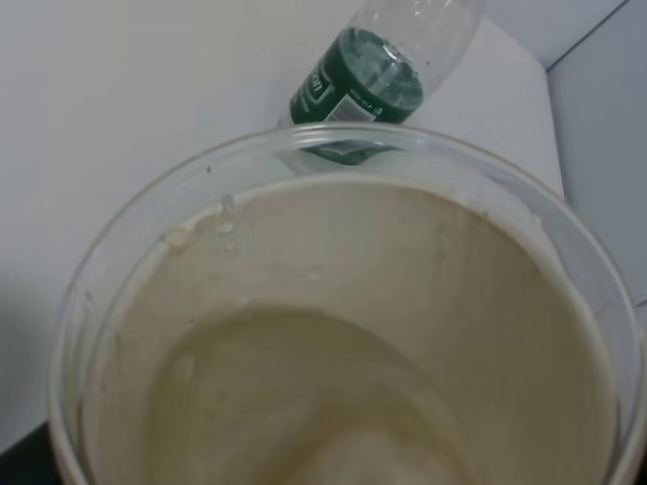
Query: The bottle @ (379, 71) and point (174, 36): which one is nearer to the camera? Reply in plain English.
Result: In the comparison between the bottle @ (379, 71) and point (174, 36), the closer to the camera is the bottle @ (379, 71).
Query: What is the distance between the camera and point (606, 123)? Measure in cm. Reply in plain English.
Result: Measured from the camera, point (606, 123) is 58.4 centimeters away.
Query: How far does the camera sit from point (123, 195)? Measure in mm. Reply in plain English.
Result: Measured from the camera, point (123, 195) is 300 millimeters away.
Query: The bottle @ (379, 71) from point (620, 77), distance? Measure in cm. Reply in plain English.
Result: distance from the bottle @ (379, 71) to point (620, 77) is roughly 38.2 centimeters
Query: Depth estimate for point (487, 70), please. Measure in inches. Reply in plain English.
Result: From the lens, point (487, 70) is about 24.4 inches away.
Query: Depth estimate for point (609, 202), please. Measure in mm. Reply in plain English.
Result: The z-distance from the camera to point (609, 202) is 535 millimeters.
